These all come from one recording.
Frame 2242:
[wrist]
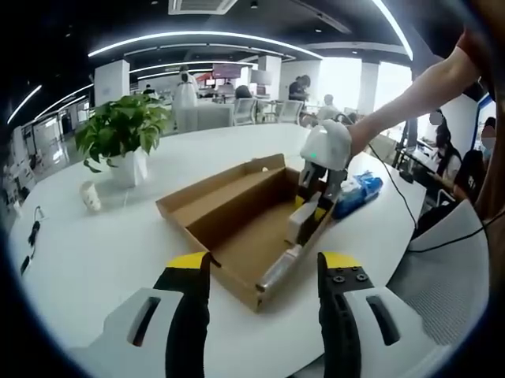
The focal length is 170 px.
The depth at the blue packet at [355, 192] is 39.6 cm.
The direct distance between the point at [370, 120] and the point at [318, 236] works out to 25.3 cm.
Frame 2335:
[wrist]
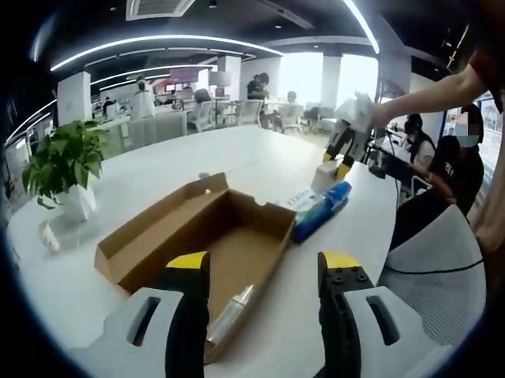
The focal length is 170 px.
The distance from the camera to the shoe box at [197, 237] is 29.0 cm.
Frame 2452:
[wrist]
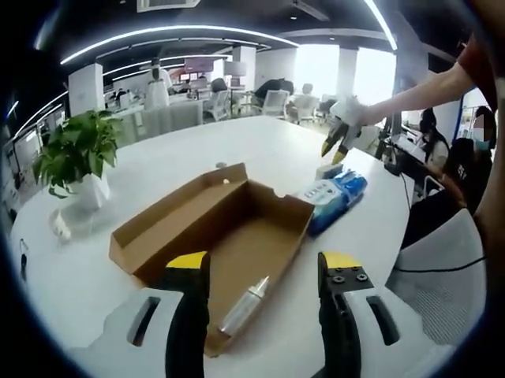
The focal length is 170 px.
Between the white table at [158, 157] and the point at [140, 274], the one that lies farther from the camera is the white table at [158, 157].
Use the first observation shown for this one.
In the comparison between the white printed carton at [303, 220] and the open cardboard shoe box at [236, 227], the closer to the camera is the white printed carton.
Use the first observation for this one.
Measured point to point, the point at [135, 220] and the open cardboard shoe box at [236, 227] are 27.0 cm apart.
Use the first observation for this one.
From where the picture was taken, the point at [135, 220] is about 33.3 cm away.
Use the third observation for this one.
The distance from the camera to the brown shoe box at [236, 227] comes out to 35.1 cm.
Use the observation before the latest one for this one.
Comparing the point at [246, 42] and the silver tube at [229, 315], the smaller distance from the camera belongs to the silver tube at [229, 315].
